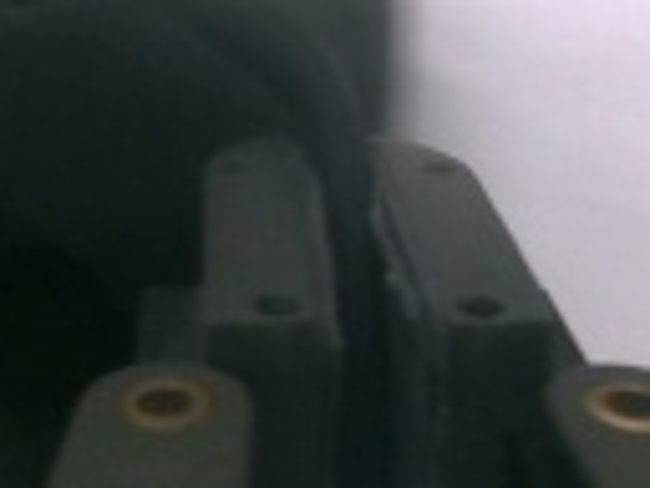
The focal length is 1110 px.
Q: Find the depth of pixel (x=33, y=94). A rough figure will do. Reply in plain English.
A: Approximately 16 cm.
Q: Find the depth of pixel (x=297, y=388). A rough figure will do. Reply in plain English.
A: Approximately 8 cm.
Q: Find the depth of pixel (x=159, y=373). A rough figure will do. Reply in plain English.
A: Approximately 8 cm.
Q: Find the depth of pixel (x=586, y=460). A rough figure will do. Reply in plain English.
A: Approximately 7 cm.
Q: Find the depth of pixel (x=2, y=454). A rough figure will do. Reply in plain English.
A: Approximately 13 cm.
